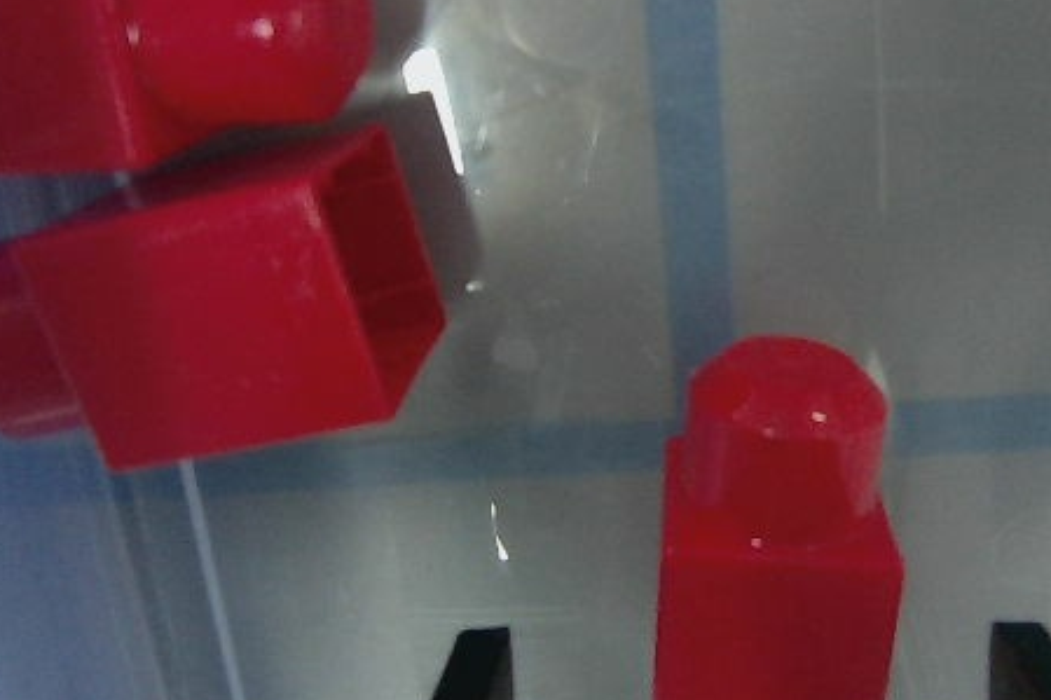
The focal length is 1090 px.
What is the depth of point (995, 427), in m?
0.173
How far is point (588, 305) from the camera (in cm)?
16.5
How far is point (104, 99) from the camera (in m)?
0.118
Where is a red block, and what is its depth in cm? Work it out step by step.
Position in the image: (780, 586)
Opposite edges: (663, 559), (902, 573)
Apparent size = √((902 - 663)² + (573 - 559)²) = 239 px
Actual size ≈ 3.0 cm
Distance = focal length × actual size / apparent size = 1090 × 3.0 / 239 = 13.7 cm
